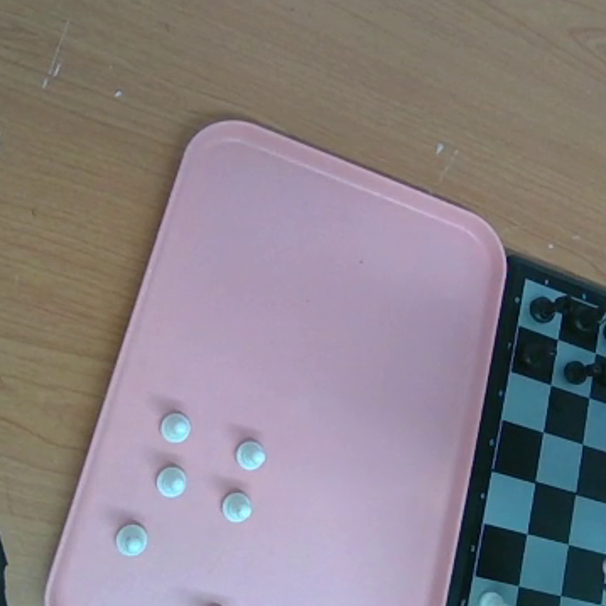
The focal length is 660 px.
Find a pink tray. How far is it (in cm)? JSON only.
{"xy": [318, 308], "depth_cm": 39.9}
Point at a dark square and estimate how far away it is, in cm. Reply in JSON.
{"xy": [566, 419], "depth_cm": 43.0}
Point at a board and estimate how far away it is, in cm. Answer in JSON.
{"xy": [576, 468], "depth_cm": 42.6}
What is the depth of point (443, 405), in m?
0.415
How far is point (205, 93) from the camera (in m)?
0.401
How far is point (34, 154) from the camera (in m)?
0.363
